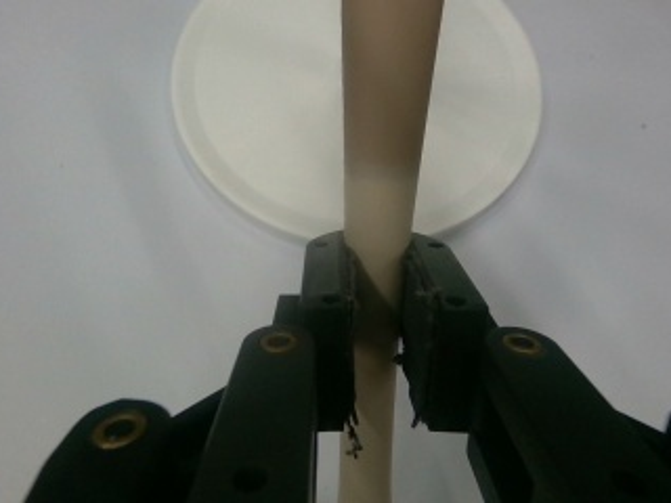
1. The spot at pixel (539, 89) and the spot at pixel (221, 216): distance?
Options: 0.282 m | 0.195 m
0.195 m
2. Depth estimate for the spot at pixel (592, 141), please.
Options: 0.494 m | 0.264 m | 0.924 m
0.264 m
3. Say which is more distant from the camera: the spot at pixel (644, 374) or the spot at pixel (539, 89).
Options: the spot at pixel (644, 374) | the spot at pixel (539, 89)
the spot at pixel (539, 89)
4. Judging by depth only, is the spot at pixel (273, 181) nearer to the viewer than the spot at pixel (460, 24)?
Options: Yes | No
Yes
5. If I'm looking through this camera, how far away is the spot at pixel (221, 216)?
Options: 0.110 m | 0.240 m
0.240 m
